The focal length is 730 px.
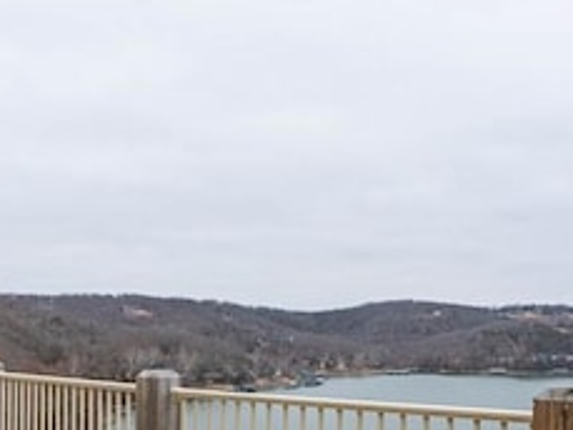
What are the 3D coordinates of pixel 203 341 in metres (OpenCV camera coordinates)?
(-2.35, 3.64, 20.21)

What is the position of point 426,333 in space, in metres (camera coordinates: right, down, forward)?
(3.86, 3.37, 19.96)

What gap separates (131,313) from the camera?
27.6 m

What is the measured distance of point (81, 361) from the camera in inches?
740

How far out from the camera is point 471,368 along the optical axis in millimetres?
14441

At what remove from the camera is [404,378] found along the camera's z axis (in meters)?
11.9

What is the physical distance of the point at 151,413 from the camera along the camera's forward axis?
141 inches

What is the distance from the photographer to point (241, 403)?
3.44 m

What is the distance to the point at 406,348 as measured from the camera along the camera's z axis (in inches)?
681

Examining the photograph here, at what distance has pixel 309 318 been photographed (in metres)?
26.9

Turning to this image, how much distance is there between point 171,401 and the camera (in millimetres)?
3604

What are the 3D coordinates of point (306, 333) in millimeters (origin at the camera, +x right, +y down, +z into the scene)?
(642, 4027, 23806)
